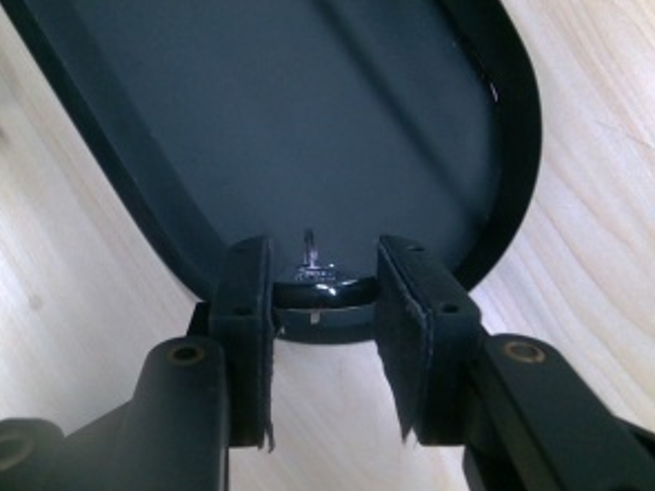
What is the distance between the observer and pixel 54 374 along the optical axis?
0.632 feet

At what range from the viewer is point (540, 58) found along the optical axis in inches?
8.58

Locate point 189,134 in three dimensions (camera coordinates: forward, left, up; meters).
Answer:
(0.198, 0.058, 0.047)

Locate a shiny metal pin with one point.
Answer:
(311, 265)

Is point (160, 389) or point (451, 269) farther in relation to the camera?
point (451, 269)

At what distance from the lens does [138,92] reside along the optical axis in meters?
0.20

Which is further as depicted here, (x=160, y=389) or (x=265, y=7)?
(x=265, y=7)

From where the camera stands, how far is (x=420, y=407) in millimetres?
81

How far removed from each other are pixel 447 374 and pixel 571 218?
168 millimetres

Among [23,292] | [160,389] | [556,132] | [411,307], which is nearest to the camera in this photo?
[160,389]

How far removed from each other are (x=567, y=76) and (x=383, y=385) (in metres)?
0.15

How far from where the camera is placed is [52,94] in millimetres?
193

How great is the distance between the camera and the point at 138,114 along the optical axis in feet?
0.64

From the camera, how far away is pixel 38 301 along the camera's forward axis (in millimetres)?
192

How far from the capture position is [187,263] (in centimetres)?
19.9

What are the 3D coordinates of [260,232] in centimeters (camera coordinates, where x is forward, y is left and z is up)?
(20.2, 2.8, 0.6)

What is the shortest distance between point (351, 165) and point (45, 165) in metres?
0.13

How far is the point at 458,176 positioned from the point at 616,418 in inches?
6.20
